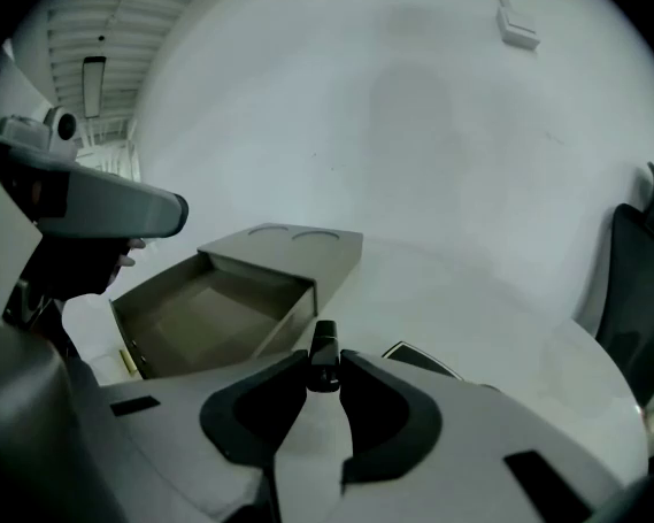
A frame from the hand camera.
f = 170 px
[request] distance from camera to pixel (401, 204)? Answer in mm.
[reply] roughly 384 millimeters
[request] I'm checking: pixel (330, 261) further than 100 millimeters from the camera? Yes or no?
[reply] yes
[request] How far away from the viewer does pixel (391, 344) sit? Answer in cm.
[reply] roughly 15 centimeters
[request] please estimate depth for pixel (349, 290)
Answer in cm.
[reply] roughly 23 centimeters
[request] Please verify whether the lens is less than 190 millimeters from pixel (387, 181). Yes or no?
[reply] no
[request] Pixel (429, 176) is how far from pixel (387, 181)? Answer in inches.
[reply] roughly 4 inches
